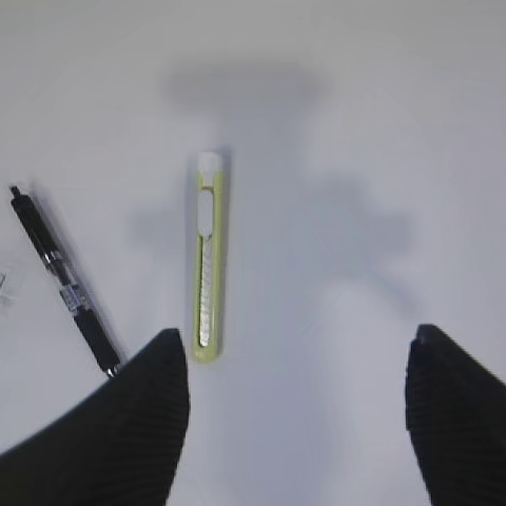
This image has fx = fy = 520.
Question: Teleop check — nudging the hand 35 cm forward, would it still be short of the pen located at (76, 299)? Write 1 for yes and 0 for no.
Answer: 0

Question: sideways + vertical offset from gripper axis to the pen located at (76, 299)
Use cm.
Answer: 12.7 cm left, 9.1 cm down

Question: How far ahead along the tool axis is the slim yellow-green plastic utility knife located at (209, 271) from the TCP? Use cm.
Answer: around 17.2 cm

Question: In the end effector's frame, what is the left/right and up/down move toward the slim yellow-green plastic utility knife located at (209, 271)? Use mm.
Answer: 48 mm left, 74 mm down

